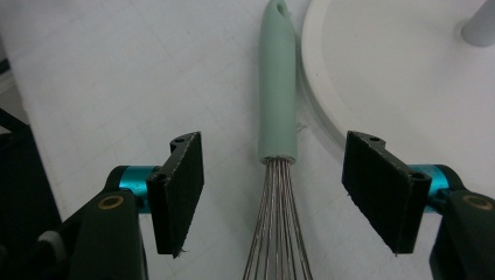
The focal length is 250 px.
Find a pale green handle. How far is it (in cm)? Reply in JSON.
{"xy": [277, 145], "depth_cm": 13.1}
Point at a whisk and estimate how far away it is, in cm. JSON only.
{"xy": [277, 259], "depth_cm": 13.2}
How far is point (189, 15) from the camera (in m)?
0.202
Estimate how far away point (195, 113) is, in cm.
17.2
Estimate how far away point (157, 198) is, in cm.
6.6
